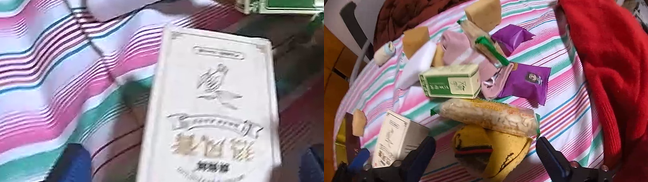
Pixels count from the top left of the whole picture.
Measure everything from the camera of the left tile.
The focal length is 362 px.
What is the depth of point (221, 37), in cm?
16.2
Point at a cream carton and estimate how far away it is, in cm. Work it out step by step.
Position in the image: (210, 146)
Endpoints: (141, 141), (280, 154)
Size in pixels = sqrt((280 - 141)**2 + (154 - 141)**2) = 140 px
Physical size ~ 5.0 cm
Distance from the camera = focal length * physical size / size in pixels = 362 * 5.0 / 140 = 12.9 cm
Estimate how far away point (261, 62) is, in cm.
15.5
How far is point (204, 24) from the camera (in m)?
0.242
